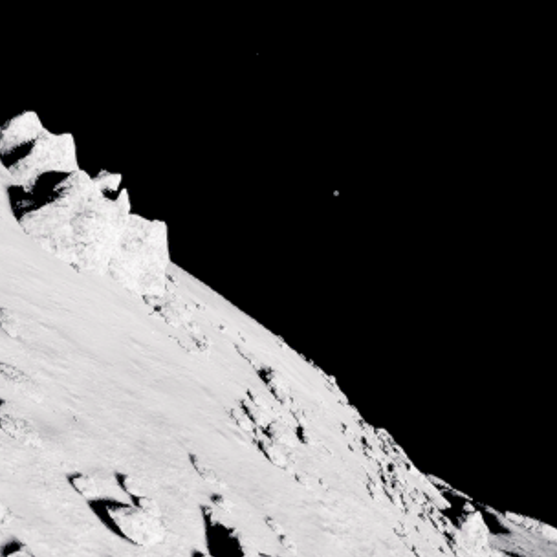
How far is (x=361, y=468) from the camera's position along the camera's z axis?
2846cm

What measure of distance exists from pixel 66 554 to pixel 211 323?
20.3 meters

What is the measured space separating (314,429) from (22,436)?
18.4 metres

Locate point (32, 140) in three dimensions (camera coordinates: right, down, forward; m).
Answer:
(-10.82, -5.96, 26.26)

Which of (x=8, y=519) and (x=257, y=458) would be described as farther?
(x=257, y=458)

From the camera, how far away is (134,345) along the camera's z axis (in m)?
18.4

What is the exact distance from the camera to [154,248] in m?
25.2

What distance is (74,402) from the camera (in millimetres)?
12704

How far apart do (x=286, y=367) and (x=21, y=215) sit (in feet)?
64.8

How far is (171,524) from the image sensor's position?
11269 millimetres

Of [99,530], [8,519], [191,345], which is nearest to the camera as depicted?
[8,519]

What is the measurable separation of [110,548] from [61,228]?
13.6 meters

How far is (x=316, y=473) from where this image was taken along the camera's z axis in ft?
69.2

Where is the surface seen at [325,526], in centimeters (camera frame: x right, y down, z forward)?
(141, 755, 1722)

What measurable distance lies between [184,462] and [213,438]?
2.65 metres

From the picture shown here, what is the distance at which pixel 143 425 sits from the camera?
1415 cm

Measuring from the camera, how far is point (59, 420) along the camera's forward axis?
38.3 feet

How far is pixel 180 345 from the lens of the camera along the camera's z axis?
71.0 feet

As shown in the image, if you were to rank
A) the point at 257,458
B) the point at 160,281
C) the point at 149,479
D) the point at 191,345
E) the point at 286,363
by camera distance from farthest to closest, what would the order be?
the point at 286,363 > the point at 160,281 > the point at 191,345 > the point at 257,458 > the point at 149,479

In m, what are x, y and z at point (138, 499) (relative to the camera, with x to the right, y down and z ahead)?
(-2.69, 4.29, 11.03)

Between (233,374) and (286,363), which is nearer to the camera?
(233,374)

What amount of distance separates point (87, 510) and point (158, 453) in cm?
371

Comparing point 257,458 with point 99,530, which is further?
point 257,458
